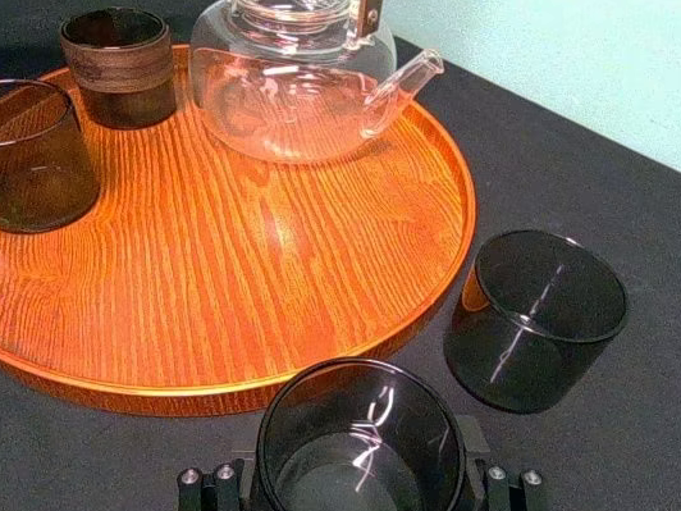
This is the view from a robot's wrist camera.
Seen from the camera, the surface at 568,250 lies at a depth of 0.239 meters.
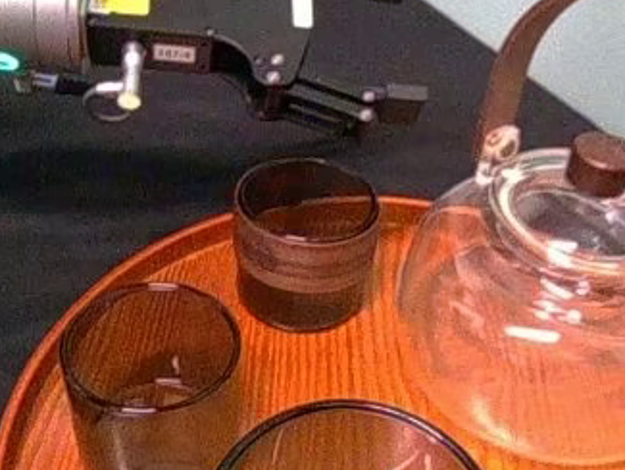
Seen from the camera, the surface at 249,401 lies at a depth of 0.336 meters.
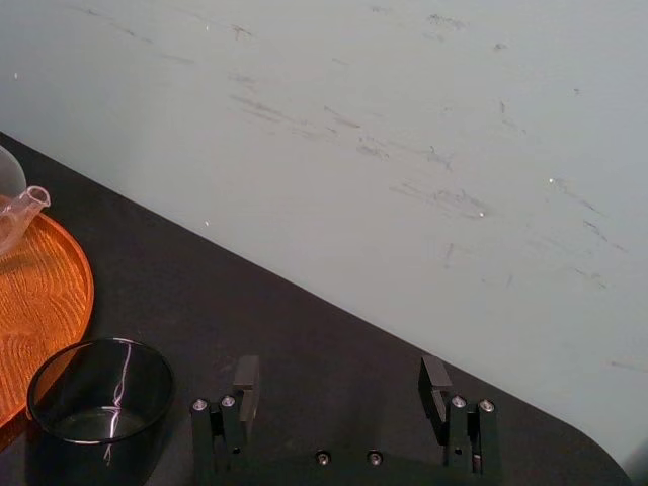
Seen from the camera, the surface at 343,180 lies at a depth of 0.399 meters.
